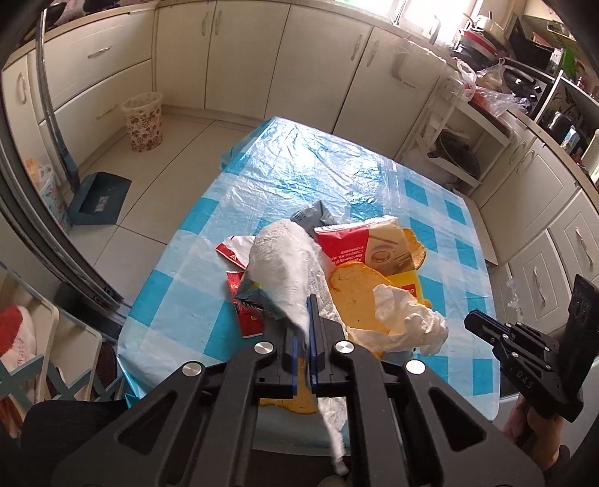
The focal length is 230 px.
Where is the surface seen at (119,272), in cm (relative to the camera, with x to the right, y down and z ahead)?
(-57.9, 9.4, 58.3)

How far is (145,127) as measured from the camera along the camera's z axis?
0.804 meters

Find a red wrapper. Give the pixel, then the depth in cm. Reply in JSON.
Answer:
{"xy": [249, 318], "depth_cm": 20.4}

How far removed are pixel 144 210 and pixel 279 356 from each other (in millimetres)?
886

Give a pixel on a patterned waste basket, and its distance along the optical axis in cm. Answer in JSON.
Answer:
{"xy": [144, 122], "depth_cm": 77.8}

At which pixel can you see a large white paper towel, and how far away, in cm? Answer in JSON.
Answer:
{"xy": [288, 270], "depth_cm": 10.2}

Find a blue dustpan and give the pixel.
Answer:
[99, 199]

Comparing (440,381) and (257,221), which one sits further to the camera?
(257,221)

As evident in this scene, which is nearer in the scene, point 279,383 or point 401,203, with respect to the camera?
point 279,383

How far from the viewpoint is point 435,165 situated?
2.924 ft

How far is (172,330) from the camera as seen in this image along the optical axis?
0.577ft

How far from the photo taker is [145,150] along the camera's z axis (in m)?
0.898

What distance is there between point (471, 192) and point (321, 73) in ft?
3.062

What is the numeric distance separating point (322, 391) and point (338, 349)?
17 millimetres

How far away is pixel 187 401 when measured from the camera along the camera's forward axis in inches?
1.97

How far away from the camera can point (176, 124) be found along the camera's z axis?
1075 mm

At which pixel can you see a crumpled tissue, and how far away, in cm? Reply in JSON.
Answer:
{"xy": [412, 326], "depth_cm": 15.3}

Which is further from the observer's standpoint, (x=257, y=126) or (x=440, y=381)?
(x=257, y=126)

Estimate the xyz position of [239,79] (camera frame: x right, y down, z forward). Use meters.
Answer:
(-0.300, -0.836, 0.933)

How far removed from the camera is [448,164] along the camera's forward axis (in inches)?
32.06

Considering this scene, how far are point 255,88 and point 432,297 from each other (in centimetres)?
117.8

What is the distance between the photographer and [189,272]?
0.214 metres
